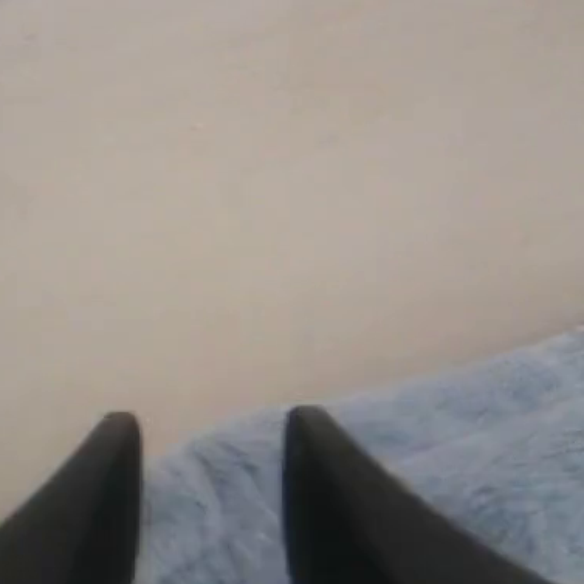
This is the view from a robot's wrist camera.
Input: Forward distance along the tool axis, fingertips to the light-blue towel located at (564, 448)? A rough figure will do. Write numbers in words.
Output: eighty-four millimetres
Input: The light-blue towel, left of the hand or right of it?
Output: right
